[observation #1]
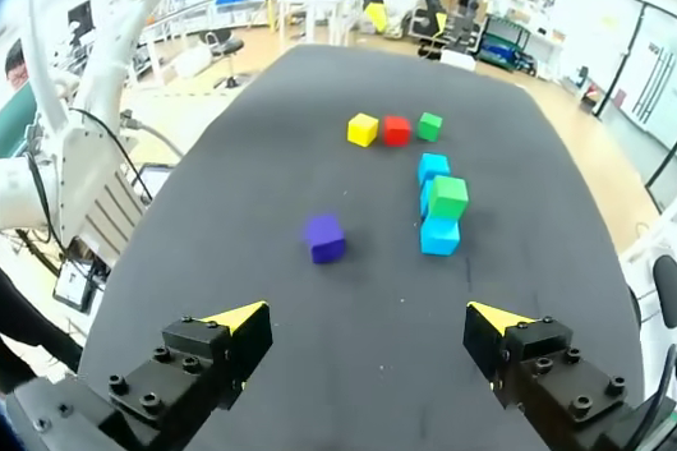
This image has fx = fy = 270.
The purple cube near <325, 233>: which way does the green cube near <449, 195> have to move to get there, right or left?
left
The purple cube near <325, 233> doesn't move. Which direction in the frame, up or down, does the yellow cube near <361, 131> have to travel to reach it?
down
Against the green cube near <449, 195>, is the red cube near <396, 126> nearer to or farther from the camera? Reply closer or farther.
farther
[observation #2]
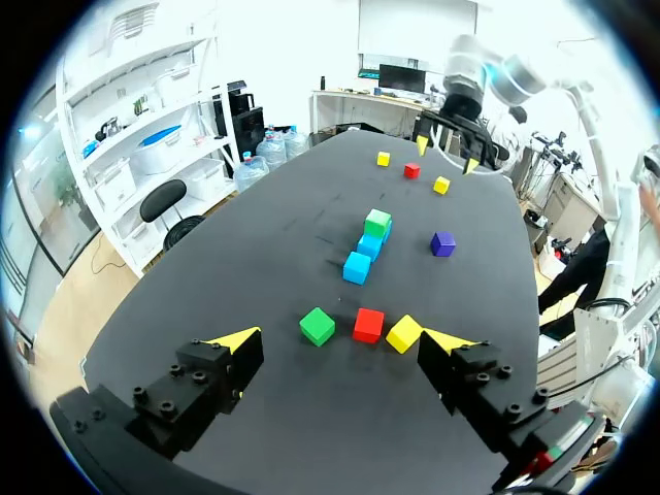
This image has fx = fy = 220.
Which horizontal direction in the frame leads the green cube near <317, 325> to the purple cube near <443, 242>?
right
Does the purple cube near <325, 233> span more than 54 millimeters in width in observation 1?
Nope.
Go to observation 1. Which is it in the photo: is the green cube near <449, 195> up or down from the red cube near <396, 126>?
down
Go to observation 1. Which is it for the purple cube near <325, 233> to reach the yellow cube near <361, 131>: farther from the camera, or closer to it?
farther
